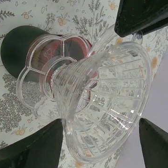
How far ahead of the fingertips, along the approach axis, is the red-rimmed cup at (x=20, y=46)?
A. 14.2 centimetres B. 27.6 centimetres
A
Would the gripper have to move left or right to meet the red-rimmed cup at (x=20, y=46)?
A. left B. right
A
